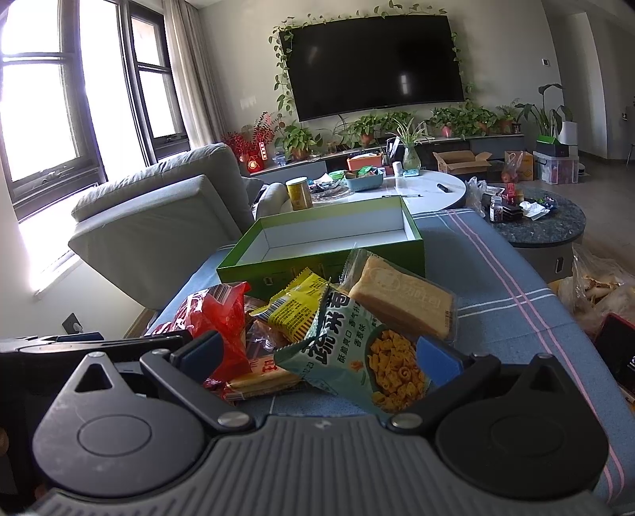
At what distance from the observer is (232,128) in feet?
7.957

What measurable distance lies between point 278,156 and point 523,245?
84.95 inches

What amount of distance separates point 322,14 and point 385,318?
279.8 cm

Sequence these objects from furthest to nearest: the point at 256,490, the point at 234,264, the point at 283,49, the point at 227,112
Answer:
the point at 227,112, the point at 283,49, the point at 234,264, the point at 256,490

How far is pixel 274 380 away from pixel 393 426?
213 millimetres

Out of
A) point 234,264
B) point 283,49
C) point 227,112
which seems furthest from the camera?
point 227,112

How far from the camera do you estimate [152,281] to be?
0.841 meters

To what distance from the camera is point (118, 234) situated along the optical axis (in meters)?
0.659

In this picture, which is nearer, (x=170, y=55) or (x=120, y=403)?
(x=120, y=403)

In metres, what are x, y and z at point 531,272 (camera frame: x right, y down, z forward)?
(0.278, 0.011, 0.318)

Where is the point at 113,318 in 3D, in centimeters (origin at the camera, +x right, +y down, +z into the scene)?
(-97.3, 25.4, 111.9)

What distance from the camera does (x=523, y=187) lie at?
1033mm

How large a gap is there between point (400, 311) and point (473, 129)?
2618mm

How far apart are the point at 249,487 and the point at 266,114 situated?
2726 millimetres

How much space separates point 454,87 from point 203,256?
2.642 metres

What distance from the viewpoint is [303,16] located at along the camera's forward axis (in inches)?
75.86

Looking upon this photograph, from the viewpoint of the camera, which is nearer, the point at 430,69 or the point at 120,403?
the point at 120,403

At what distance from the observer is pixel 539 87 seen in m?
1.834

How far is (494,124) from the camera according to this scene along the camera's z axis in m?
2.127

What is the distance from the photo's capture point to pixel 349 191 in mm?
1182

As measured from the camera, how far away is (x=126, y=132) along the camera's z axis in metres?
1.452

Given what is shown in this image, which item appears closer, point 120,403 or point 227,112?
point 120,403

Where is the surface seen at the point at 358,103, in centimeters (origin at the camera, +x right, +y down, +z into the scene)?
(33.0, -140.6, 229.6)
